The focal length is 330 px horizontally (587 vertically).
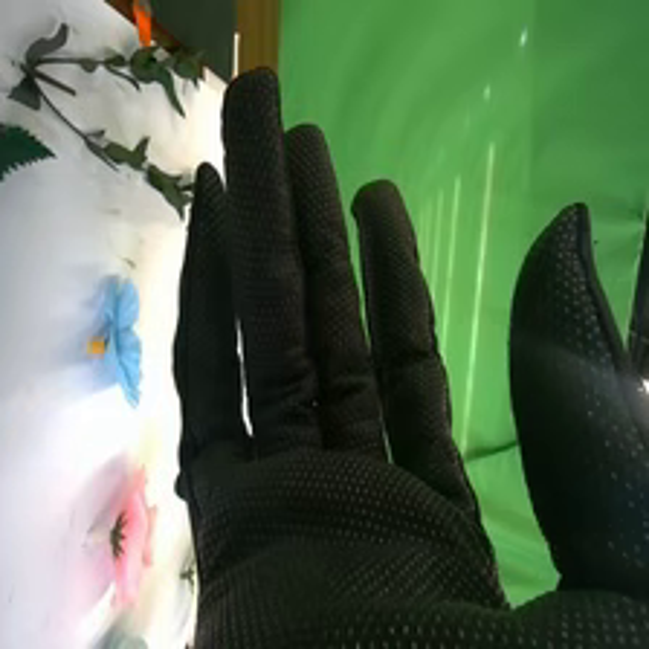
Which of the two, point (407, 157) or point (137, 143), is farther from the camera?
point (407, 157)

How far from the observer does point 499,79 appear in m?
1.164

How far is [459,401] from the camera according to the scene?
1274 mm

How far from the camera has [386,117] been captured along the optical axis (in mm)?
1224

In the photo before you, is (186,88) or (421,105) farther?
(421,105)

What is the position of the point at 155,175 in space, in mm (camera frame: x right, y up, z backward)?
(-122, 59, -230)

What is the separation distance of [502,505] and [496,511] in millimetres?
25

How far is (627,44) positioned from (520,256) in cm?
49.2

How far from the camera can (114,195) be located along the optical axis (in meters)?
0.203

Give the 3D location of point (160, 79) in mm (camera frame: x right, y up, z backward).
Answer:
(-118, 96, -229)

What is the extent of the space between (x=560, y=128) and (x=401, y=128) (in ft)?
1.819

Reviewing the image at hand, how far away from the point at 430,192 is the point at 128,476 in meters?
1.187

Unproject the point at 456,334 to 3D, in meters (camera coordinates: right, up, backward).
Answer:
(0.496, -0.026, -1.261)

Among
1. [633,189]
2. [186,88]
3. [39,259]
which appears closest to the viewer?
[39,259]

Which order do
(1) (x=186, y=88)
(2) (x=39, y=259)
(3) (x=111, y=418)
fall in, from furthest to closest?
(1) (x=186, y=88) > (3) (x=111, y=418) > (2) (x=39, y=259)

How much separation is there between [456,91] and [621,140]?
55.7 cm

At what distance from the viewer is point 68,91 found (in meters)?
0.174

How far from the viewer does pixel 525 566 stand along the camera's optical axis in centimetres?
125.9

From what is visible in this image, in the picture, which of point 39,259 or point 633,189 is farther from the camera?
point 633,189

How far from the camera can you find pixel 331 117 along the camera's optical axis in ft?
4.099

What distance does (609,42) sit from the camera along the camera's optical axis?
1.094m

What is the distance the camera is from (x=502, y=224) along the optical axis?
3.962 ft

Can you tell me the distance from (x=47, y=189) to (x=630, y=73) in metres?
1.540
